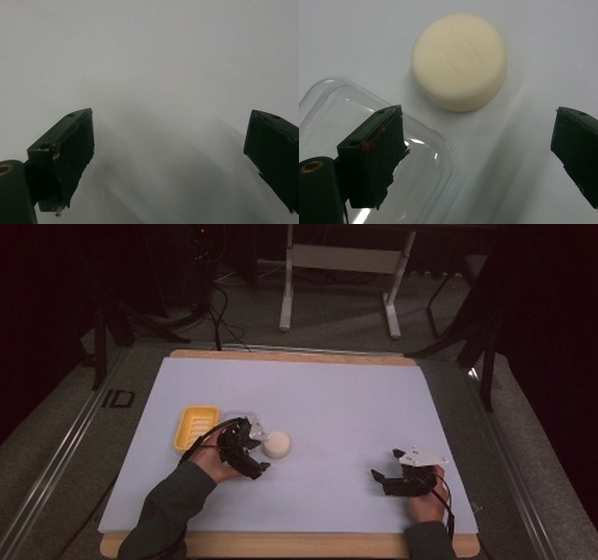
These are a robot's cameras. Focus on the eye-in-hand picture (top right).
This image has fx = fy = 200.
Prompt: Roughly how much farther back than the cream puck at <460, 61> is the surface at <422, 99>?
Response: 41 millimetres

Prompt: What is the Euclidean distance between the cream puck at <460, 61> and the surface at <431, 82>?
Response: 23 millimetres

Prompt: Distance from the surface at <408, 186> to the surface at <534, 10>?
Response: 178 millimetres

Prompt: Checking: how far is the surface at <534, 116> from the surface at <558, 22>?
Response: 83 millimetres

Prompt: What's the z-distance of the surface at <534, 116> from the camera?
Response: 148 millimetres

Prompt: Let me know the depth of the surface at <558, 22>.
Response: 162 millimetres

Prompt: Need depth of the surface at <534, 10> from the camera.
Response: 169 millimetres

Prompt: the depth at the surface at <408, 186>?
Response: 155 millimetres

